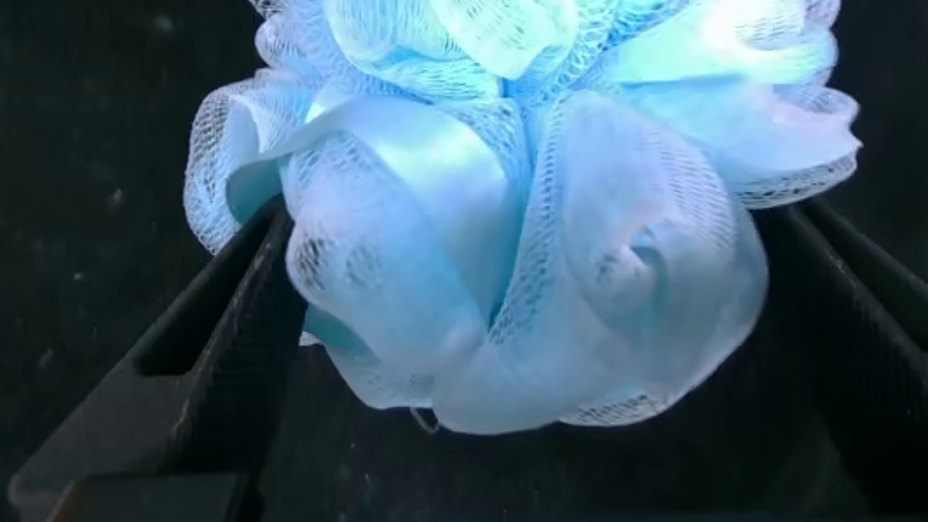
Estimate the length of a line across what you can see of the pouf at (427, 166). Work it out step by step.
True span ≈ 12.4 cm
Endpoints: (187, 166), (855, 166)
Span in pixels = 855 − 187 = 668 px
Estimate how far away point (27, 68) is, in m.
0.15
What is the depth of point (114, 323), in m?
0.15
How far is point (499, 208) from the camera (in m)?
0.08
